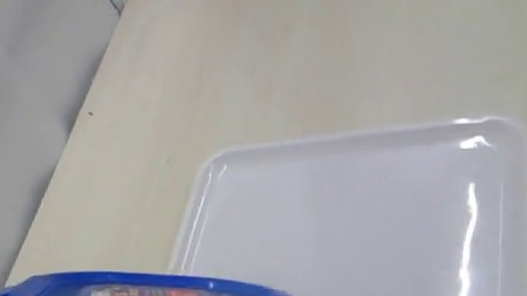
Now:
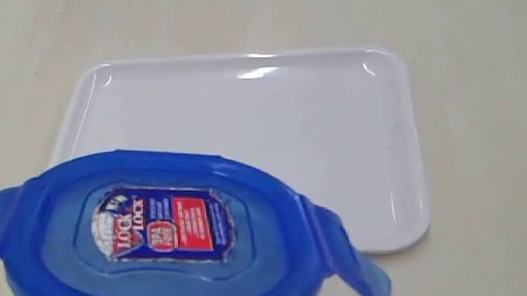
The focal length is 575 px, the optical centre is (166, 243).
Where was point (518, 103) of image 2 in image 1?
out of view
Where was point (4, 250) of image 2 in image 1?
moved
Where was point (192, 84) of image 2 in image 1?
[302, 168]
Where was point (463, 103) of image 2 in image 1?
out of view
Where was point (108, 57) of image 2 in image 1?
[228, 140]
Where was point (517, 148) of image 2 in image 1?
out of view
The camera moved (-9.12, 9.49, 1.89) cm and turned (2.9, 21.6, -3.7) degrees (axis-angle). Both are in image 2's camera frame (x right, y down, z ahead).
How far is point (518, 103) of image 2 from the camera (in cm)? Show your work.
Match in image 1: out of view, so can't triangulate
Depth ≈ 39.7 cm
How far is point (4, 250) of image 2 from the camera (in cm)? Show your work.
Match in image 1: it moved, so can't triangulate
Depth ≈ 13.2 cm
